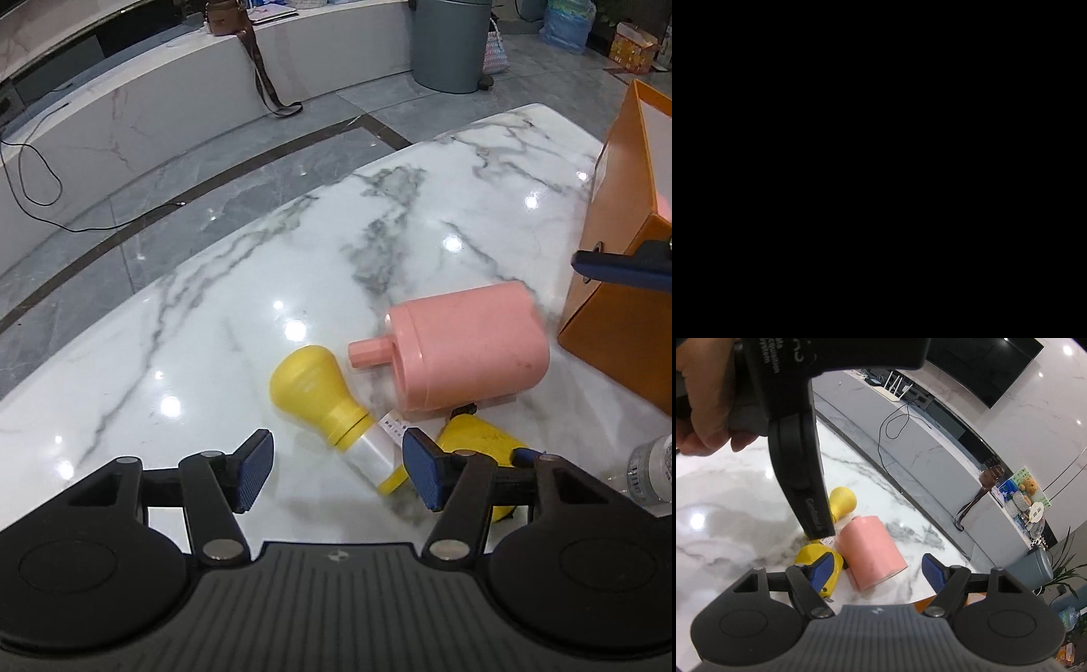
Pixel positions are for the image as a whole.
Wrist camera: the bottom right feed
The pink container at (872,551) sits 19.6cm from the camera.
Of point (990,423) and point (824,394), the more remote from the camera is point (824,394).
Taking point (916,523) as the reference, point (984,529) is farther away by 81.9cm.
Point (777,554) is at a depth of 18.9cm.
The z-distance from the camera to point (766,505) is 21.4cm.
In camera coordinates, point (1015,426) has a depth of 96.8cm.
From the pink container at (872,551) to point (824,394) it is 157.8cm.
